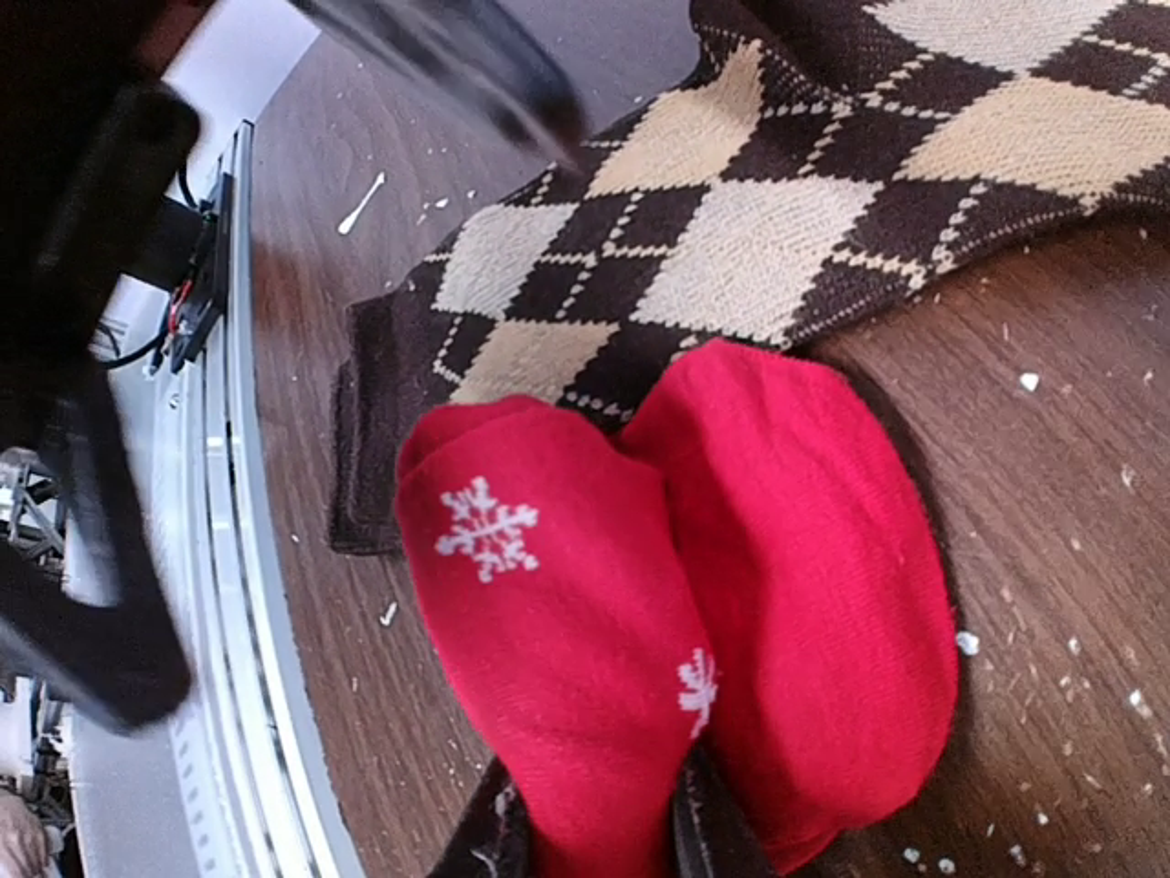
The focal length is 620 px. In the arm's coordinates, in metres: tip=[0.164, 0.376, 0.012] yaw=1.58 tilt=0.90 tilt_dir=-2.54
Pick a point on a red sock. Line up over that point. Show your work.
Red sock: at (562, 617)
Spot straight below the gripper: (643, 755)
Error right in the image ≈ 0.012 m, ignoring height (the point only appears left of the landing spot because of the viewpoint)
Error up in the image ≈ 0.025 m
Image right, in the arm's axes = (cos(yaw), sin(yaw)) = (cos(1.58), sin(1.58)) = (-0.009, 1.000)
Image up, in the arm's axes = (-sin(yaw), cos(yaw)) = (-1.000, -0.009)
Move = error right * image right + error up * image up = 0.012 * (-0.009, 1.000) + 0.025 * (-1.000, -0.009) = (-0.025, 0.012) m
New position = tip + move = (0.164, 0.376) + (-0.025, 0.012) = (0.139, 0.388) m
Length of the move = sqrt((-0.025)^2 + 0.012^2) = 0.028 m
Lined up before the move (within 0.02 m)? 0.028 >= 0.02, so no
